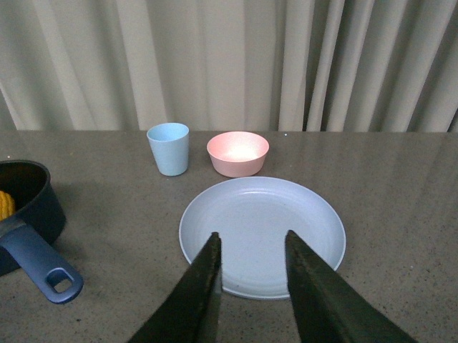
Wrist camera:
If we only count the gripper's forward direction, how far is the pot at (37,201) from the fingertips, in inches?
9.0 inches

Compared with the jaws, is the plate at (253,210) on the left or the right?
right

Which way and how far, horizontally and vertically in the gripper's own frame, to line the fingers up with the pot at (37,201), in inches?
left: 10.4 inches and down: 5.9 inches

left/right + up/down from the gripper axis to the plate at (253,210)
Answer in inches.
right: 1.2 inches and down: 8.2 inches

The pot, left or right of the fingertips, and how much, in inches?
left: 10.4 inches

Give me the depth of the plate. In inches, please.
17.9 inches

